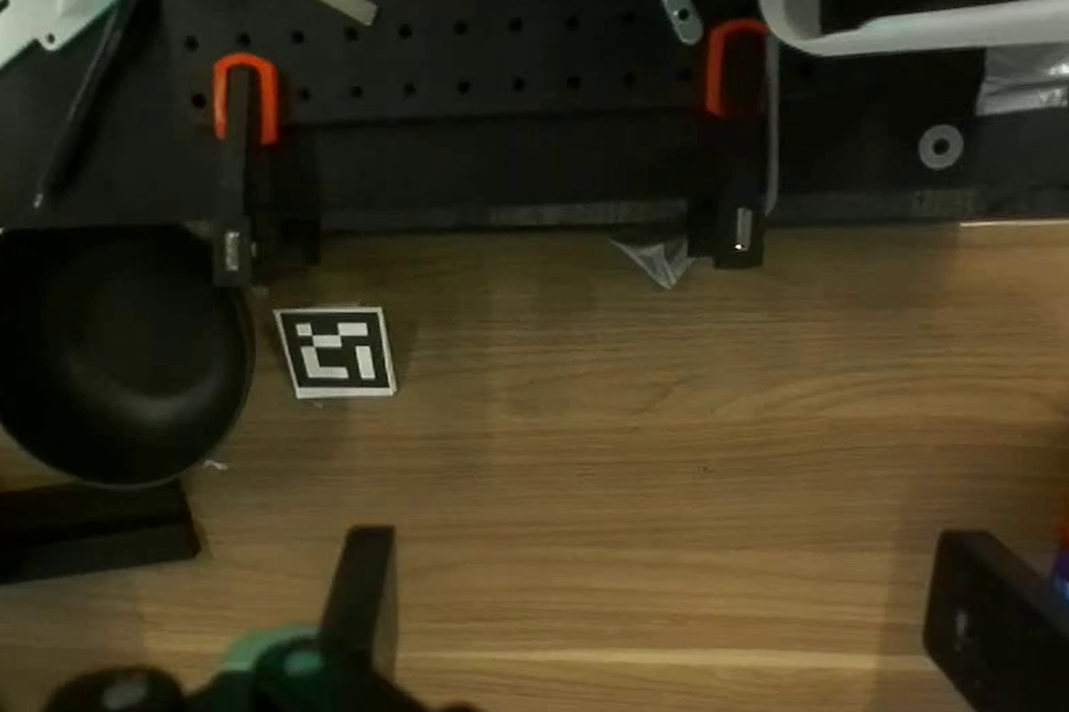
> How wide should I open the fingers to get around the marker tag? Reply in plain English.
Around 6.9 centimeters, I'd say.
> How far away from the viewer does the marker tag sit? Reply in plain English.
62.1 centimeters, roughly.
> How far into the scene is the black pan, counting from the camera? Reply in plain English.
Its depth is about 65.1 centimeters.
